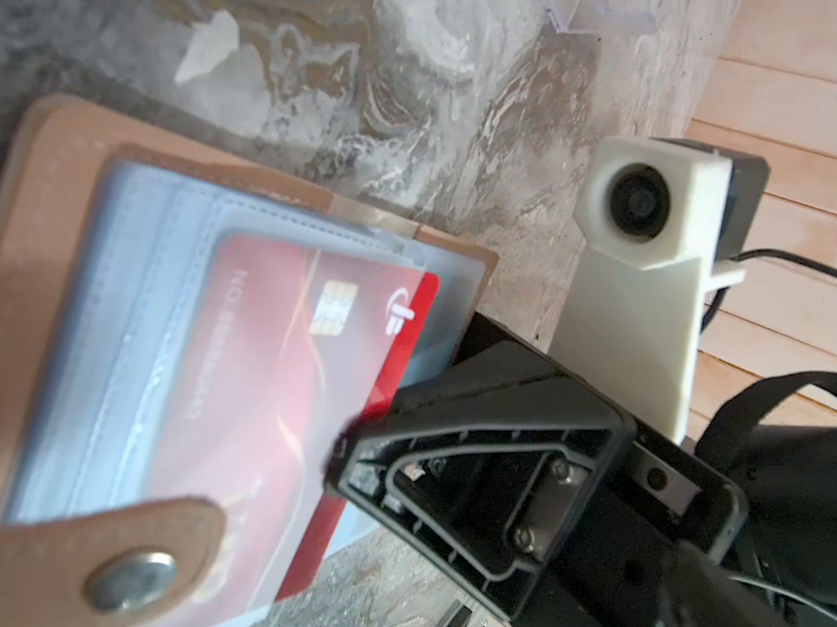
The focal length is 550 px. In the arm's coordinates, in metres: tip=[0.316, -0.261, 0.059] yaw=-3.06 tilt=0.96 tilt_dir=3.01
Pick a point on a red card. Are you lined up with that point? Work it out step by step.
Red card: at (292, 372)
Spot straight below the gripper: (247, 476)
Error right in the image ≈ 0.013 m
Error up in the image ≈ 0.017 m
Image right, in the arm's axes = (cos(yaw), sin(yaw)) = (cos(-3.06), sin(-3.06)) = (-0.997, -0.082)
Image up, in the arm's axes = (-sin(yaw), cos(yaw)) = (0.082, -0.997)
Move = error right × image right + error up × image up = 0.013 × (-0.997, -0.082) + 0.017 × (0.082, -0.997) = (-0.012, -0.018) m
New position = tip + move = (0.316, -0.261) + (-0.012, -0.018) = (0.304, -0.279) m
Length of the move = √((-0.012)² + (-0.018)²) = 0.022 m
Lined up (within 0.02 m)? 0.022 ≥ 0.02, so no
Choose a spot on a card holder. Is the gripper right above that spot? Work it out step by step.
Card holder: at (22, 271)
Spot straight below the gripper: (247, 476)
Error right in the image ≈ -0.019 m
Error up in the image ≈ 0.058 m
Image right, in the arm's axes = (cos(yaw), sin(yaw)) = (cos(-3.06), sin(-3.06)) = (-0.997, -0.082)
Image up, in the arm's axes = (-sin(yaw), cos(yaw)) = (0.082, -0.997)
Move = error right × image right + error up × image up = -0.019 × (-0.997, -0.082) + 0.058 × (0.082, -0.997) = (0.024, -0.056) m
New position = tip + move = (0.316, -0.261) + (0.024, -0.056) = (0.340, -0.317) m
Length of the move = √(0.024² + (-0.056)²) = 0.061 m
Lined up (within 0.02 m)? 0.061 ≥ 0.02, so no
